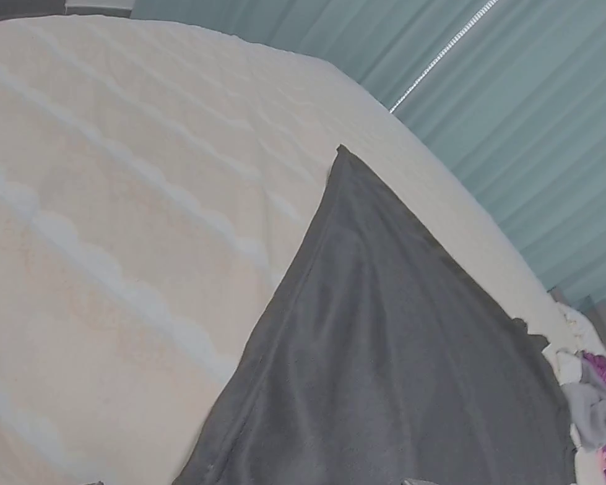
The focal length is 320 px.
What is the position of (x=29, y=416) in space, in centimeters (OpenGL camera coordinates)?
(-10.7, -6.2, -8.4)

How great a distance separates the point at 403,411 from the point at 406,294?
122 mm

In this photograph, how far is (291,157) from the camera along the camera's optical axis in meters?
0.35

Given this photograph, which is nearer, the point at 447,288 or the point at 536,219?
the point at 447,288

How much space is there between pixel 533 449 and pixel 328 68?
1.19 metres

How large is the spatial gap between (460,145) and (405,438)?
5.545ft

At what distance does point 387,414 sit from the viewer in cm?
17.9

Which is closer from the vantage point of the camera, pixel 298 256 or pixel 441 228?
pixel 298 256

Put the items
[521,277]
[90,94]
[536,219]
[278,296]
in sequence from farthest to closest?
[536,219], [521,277], [90,94], [278,296]

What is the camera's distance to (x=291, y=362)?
0.16m

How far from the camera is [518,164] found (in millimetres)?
1503

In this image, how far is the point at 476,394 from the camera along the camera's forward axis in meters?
0.27

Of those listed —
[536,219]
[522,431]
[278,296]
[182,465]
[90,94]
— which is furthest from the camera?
[536,219]

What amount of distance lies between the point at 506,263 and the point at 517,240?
1.03 meters

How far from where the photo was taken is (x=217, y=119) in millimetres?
314

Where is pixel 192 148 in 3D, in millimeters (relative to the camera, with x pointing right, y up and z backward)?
(-85, 77, -248)

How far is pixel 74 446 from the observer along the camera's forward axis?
0.09 m

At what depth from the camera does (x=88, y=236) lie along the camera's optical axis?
141mm

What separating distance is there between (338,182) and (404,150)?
54.1 centimetres

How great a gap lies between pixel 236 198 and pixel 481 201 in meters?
1.74

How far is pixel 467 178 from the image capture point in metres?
1.63

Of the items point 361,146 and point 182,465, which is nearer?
point 182,465

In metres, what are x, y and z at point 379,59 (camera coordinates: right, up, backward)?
(0.388, 0.916, -1.556)
